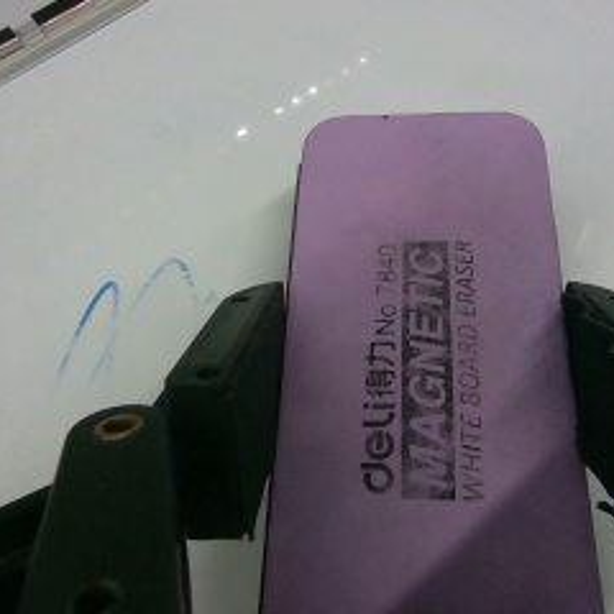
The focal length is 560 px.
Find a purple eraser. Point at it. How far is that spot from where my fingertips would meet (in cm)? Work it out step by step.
Where the fingertips would meet: pixel (418, 344), depth ≈ 11.4 cm
Purple eraser: pixel (428, 500), depth ≈ 7.8 cm
Ahead = object depth - fingertip depth = 7.8 - 11.4 = -3.6 cm
Right of the fingertips ≈ -0.1 cm
Down from the fingertips ≈ 2.0 cm
Straight-line distance = √(ahead² + right² + down²) = √((-3.6)² + (-0.1)² + 2.0²) = 4.1 cm
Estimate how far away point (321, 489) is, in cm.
7.9
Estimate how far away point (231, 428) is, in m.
0.07
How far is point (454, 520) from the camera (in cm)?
7.7
